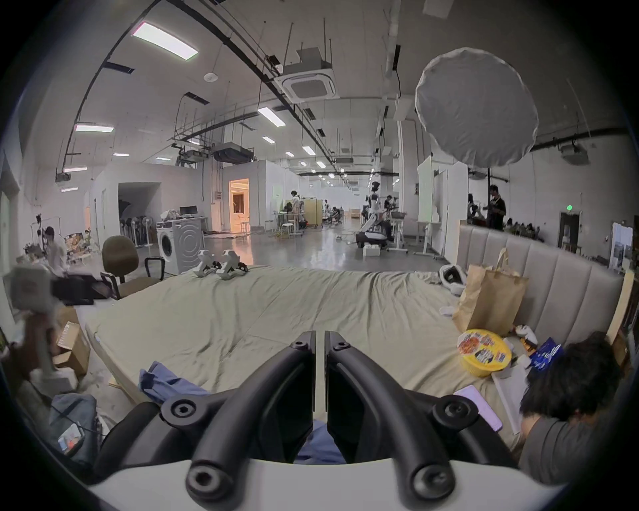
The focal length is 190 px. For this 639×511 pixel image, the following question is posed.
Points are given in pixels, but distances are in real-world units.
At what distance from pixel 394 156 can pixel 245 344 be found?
7851 mm

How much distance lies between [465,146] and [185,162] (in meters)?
8.828

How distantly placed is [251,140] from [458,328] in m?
8.848

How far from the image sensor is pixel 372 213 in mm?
4139

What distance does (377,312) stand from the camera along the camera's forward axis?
729mm

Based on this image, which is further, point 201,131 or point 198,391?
point 201,131

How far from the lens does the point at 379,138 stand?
6372mm

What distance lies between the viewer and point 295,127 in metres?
6.407

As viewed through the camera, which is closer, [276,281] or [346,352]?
[346,352]

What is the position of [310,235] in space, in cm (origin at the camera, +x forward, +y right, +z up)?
(616.6, -29.0, 66.1)

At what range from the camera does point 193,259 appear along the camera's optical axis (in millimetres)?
2552

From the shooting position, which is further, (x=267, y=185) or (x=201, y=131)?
(x=267, y=185)

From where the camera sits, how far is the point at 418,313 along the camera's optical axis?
0.694 metres

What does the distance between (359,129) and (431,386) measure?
8.610 meters

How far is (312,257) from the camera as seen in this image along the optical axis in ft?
12.152

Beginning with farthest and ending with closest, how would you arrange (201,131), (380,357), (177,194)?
(177,194) → (201,131) → (380,357)

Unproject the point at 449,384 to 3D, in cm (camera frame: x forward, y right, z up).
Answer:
(33.6, 33.4, -33.1)

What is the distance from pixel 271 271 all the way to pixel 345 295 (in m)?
0.592

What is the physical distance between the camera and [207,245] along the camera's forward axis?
5.007m

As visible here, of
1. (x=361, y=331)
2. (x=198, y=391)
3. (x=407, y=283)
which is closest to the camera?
(x=198, y=391)

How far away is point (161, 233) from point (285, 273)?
2522 mm

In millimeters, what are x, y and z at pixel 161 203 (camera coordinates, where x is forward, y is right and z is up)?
(5136, -5726, 1903)

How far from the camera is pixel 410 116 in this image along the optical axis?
469.2cm
